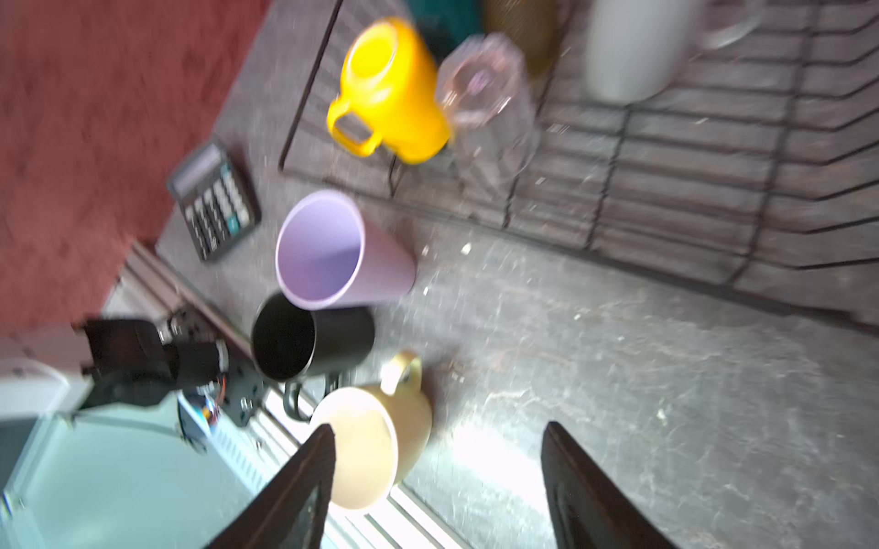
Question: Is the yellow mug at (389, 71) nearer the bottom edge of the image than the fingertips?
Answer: No.

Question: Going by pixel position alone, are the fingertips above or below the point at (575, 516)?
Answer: In the shot, the fingertips are above the point at (575, 516).

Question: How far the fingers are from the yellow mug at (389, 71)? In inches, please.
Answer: Distance is 10.0 inches.

